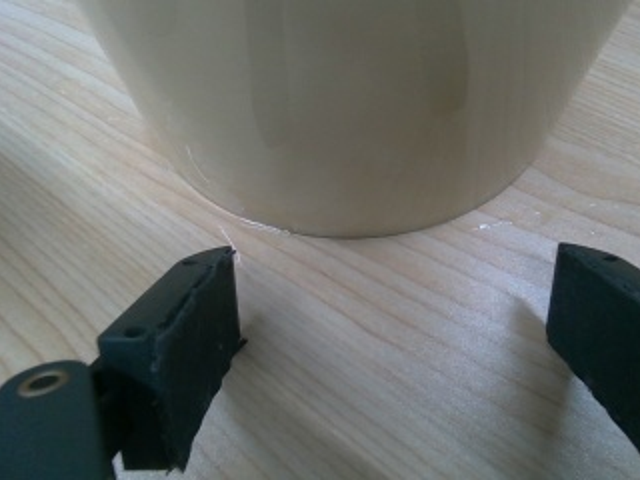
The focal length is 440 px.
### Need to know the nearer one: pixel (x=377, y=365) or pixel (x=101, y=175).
pixel (x=377, y=365)

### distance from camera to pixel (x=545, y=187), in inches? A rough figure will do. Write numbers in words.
five inches

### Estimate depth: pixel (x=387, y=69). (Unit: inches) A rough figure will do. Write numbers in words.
three inches

